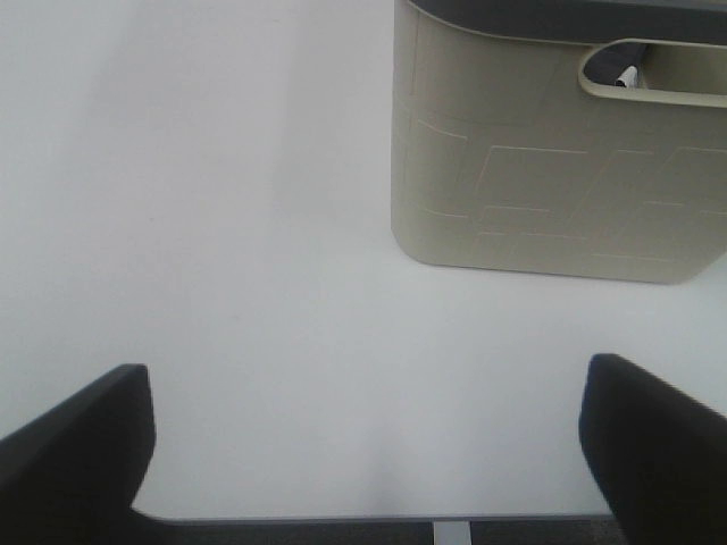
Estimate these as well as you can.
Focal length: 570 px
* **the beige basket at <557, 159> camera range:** 272 mm
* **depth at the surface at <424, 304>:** 374 mm
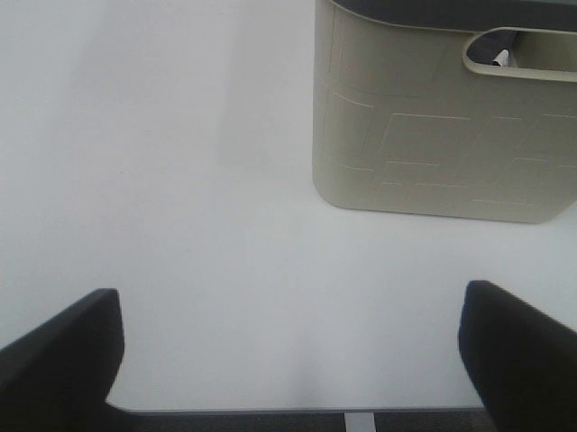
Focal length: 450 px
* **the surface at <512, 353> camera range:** 97 mm
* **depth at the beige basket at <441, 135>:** 281 mm
